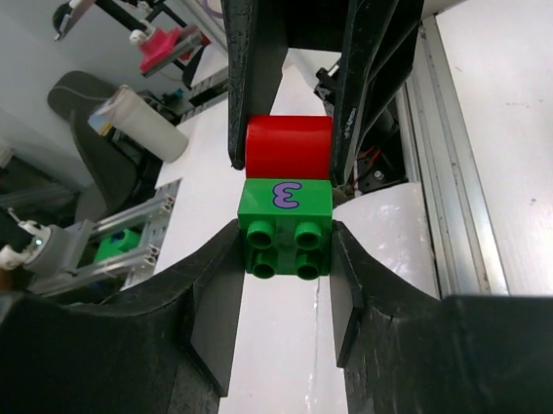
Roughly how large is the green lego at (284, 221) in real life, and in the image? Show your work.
True size ≈ 3.4 cm
Opposite edges: (283, 273), (286, 180)
Size in pixels = √((286 − 283)² + (273 − 180)²) = 93 px
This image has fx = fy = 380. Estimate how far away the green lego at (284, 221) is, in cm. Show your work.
Distance from the camera = focal length × true size / size in pixels = 380 × 3.4 / 93 = 13.9 cm
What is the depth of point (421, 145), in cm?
52.8
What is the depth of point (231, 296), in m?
0.12
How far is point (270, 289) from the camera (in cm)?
53.7
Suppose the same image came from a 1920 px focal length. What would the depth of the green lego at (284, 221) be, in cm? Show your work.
Distance from the camera = focal length × true size / size in pixels = 1920 × 3.4 / 93 = 70.2 cm
